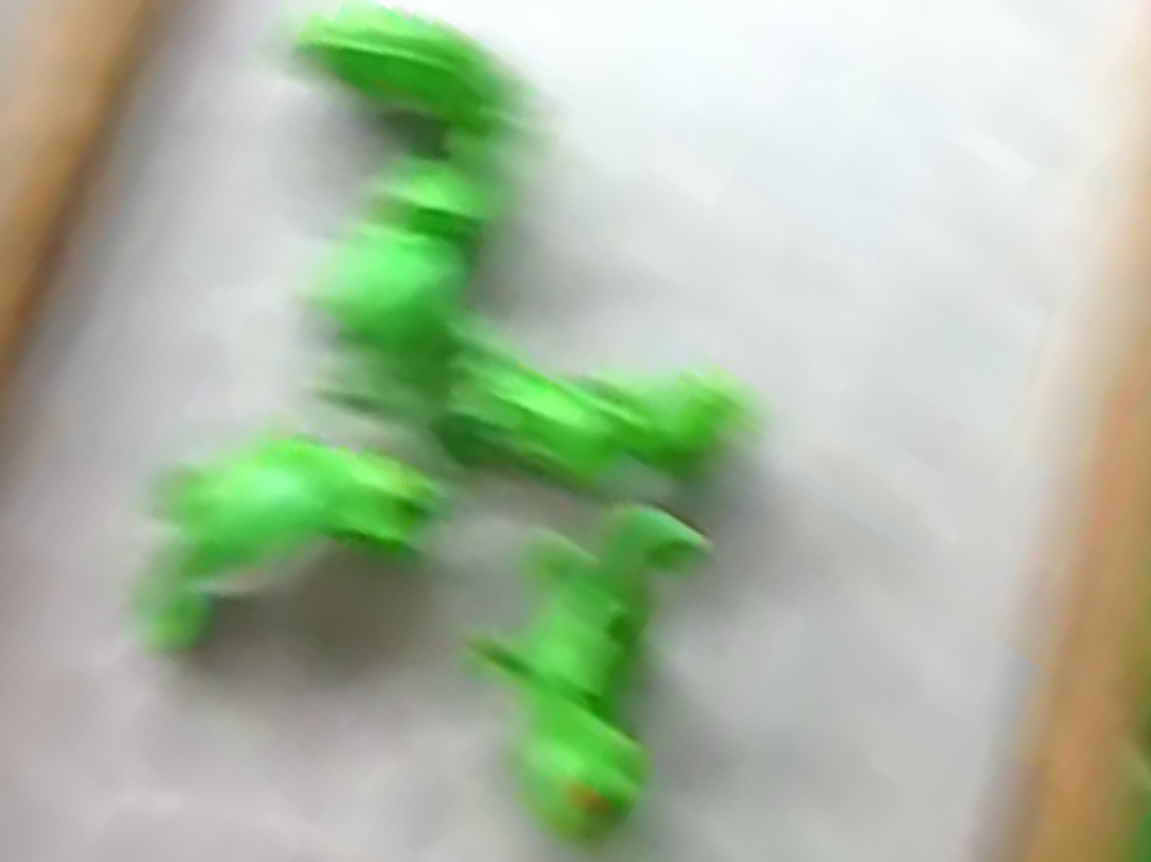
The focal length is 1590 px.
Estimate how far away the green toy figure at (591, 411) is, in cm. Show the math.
Edges: (439, 402), (739, 440)
True size ≈ 9.6 cm
Size in the image = √((739 − 439)² + (440 − 402)²) = 302 px
Distance from the camera = focal length × true size ÷ size in the image = 1590 × 9.6 ÷ 302 = 50.5 cm
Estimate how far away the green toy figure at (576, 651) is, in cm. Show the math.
Edges: (638, 504), (553, 834)
True size ≈ 10.6 cm
Size in the image = √((638 − 553)² + (834 − 504)²) = 341 px
Distance from the camera = focal length × true size ÷ size in the image = 1590 × 10.6 ÷ 341 = 49.4 cm
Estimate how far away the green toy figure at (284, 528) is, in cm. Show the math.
Edges: (138, 616), (436, 483)
True size ≈ 10.5 cm
Size in the image = √((436 − 138)² + (616 − 483)²) = 326 px
Distance from the camera = focal length × true size ÷ size in the image = 1590 × 10.5 ÷ 326 = 51.2 cm
